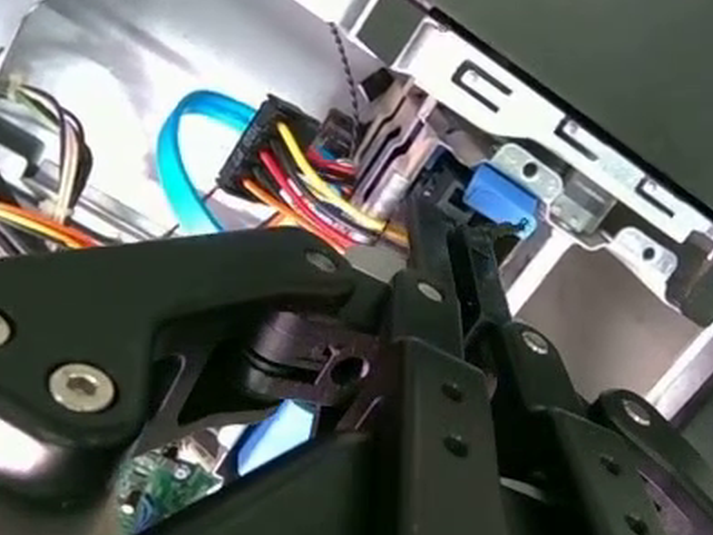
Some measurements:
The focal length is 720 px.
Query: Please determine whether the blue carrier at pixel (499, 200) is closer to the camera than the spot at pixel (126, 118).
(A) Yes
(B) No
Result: A
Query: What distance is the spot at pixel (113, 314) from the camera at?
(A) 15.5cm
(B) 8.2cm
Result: B
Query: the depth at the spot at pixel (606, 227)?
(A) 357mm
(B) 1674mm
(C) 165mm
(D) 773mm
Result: C
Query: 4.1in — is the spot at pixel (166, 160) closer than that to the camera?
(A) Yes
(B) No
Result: B
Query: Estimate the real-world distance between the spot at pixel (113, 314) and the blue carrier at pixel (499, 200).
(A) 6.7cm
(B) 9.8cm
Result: B
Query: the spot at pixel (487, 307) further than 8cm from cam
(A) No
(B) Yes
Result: B
